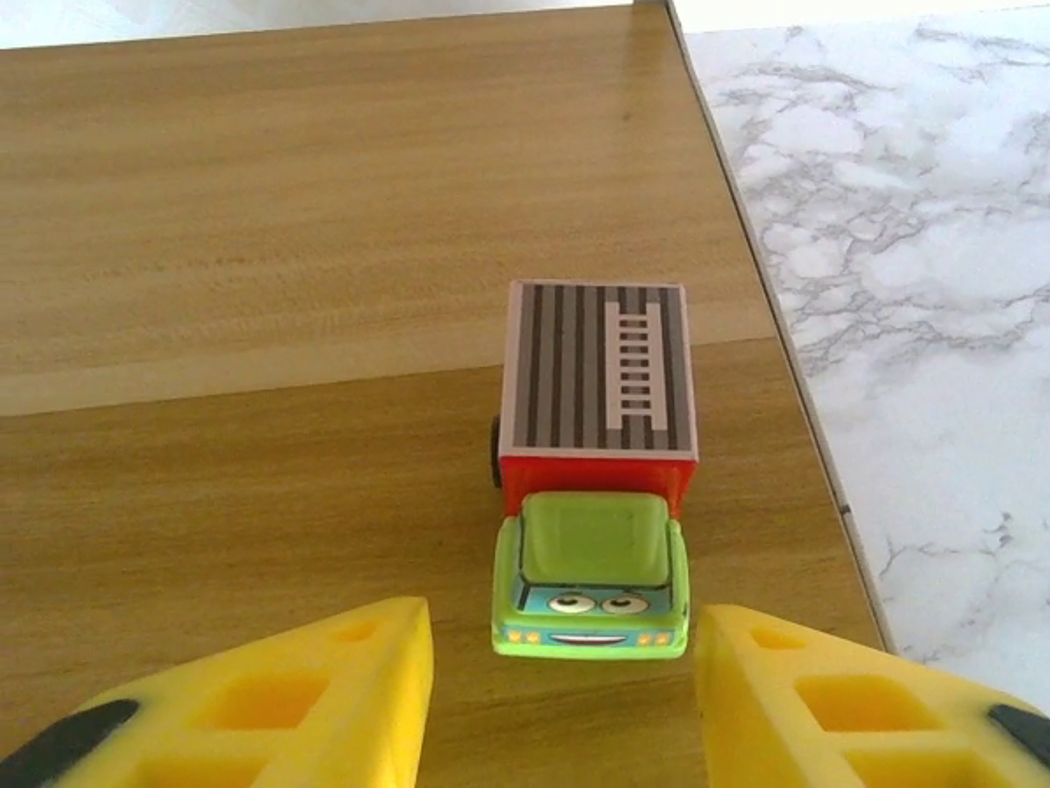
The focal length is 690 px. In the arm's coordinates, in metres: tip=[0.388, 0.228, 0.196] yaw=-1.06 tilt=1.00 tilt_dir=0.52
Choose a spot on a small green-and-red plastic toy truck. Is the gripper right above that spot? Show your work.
Small green-and-red plastic toy truck: pixel (594, 490)
Spot straight below the gripper: (566, 644)
Error right in the picture ≈ 0.004 m
Error up in the picture ≈ 0.017 m
Picture right, in the arm's axes = (cos(yaw), sin(yaw)) = (cos(-1.06), sin(-1.06)) = (0.489, -0.872)
Picture up, in the arm's axes = (-sin(yaw), cos(yaw)) = (0.872, 0.489)
Move = error right × picture right + error up × picture up = 0.004 × (0.489, -0.872) + 0.017 × (0.872, 0.489) = (0.017, 0.005) m
New position = tip + move = (0.388, 0.228) + (0.017, 0.005) = (0.405, 0.233) m
Distance to move = √(0.017² + 0.005²) = 0.018 m
Lined up (within 0.02 m)? 0.018 < 0.02, so yes
